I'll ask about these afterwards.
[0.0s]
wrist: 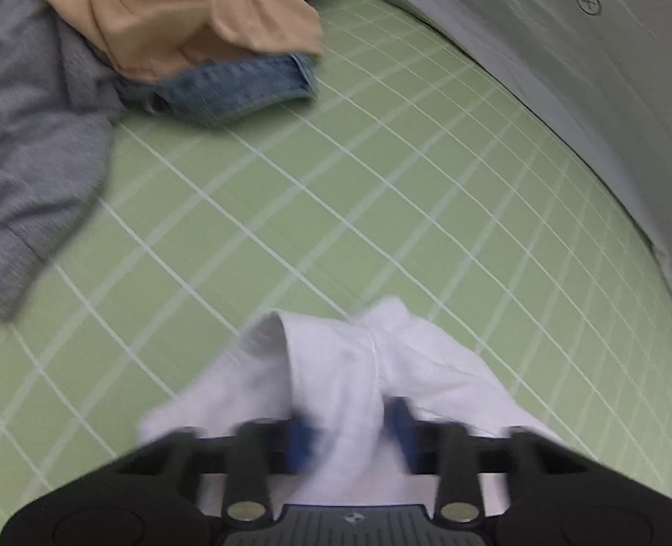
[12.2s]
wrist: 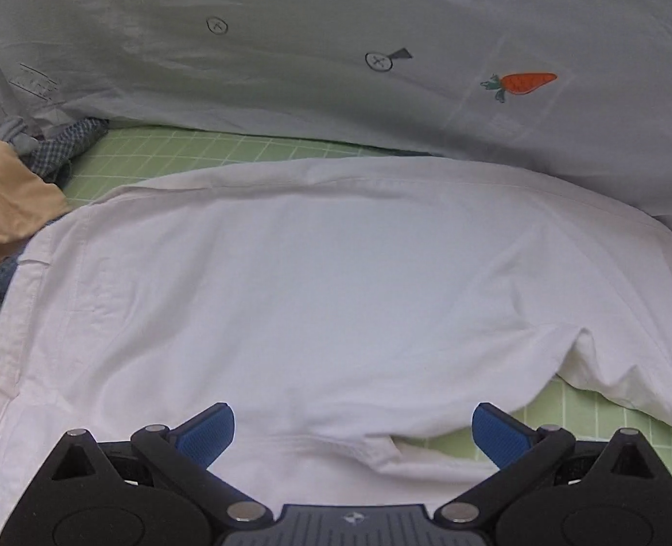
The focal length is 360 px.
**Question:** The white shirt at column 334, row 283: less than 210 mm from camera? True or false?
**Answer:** false

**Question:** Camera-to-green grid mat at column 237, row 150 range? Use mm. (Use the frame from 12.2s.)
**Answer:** 417

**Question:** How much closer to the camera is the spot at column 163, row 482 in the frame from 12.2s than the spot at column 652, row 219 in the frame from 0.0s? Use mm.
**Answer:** 239

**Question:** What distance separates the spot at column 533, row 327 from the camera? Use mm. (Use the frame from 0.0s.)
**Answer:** 230

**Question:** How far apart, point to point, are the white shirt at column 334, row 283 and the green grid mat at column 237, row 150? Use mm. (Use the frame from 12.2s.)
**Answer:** 234

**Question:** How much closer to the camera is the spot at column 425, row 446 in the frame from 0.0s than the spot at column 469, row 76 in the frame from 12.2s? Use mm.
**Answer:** 204

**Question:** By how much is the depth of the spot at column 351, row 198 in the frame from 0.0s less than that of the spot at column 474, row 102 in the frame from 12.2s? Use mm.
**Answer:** 92

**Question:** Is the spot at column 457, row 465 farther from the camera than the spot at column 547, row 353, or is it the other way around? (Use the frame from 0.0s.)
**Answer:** spot at column 547, row 353

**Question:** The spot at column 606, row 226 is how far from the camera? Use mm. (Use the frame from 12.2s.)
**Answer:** 351

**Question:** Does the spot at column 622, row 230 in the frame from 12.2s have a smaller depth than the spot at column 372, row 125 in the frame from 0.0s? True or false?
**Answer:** false

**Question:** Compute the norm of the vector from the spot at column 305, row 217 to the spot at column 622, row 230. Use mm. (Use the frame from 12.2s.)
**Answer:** 388

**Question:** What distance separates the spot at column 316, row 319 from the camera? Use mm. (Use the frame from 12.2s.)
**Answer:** 275

